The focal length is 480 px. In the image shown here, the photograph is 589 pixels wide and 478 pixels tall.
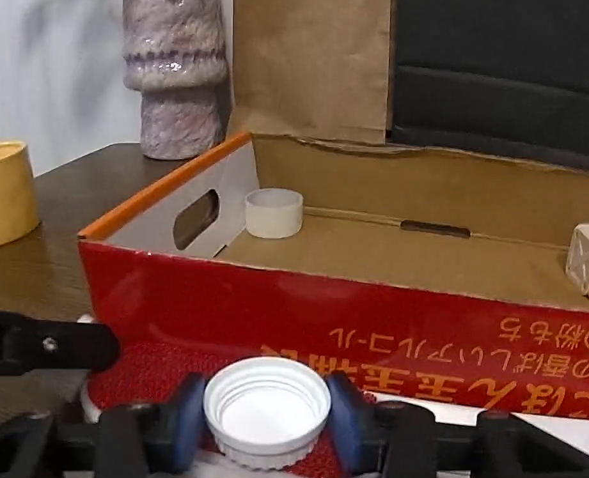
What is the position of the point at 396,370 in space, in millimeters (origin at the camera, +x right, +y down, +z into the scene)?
(41, 52, 181)

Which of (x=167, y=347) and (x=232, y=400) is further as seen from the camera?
(x=167, y=347)

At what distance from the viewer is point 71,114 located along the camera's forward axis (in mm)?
748

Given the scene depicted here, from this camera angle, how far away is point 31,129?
791 millimetres

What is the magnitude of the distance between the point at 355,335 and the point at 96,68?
0.697m

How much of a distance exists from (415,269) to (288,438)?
23.3 centimetres

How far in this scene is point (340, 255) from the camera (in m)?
0.344

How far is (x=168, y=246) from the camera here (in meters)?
0.277

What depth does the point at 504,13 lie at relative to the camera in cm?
40.1

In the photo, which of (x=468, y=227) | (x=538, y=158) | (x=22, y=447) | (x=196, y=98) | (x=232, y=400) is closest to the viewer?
(x=22, y=447)

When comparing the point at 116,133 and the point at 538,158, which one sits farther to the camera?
the point at 116,133

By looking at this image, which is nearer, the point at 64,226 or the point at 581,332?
the point at 581,332

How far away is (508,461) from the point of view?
0.229 ft

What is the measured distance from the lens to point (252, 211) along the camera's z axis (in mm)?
364

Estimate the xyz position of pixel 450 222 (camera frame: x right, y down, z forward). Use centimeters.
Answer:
(12.9, -1.5, 38.1)

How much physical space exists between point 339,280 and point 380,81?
38.2cm

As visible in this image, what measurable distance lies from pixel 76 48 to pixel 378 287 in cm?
73.8

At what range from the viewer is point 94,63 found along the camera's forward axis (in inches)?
27.33

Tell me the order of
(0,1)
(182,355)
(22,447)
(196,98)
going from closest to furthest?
1. (22,447)
2. (182,355)
3. (196,98)
4. (0,1)

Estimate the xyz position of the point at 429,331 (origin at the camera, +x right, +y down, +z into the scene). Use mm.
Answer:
(51, 34, 170)

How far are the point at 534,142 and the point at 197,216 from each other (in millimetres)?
341

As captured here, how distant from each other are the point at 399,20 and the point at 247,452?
0.446 meters

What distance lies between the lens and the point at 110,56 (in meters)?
0.680
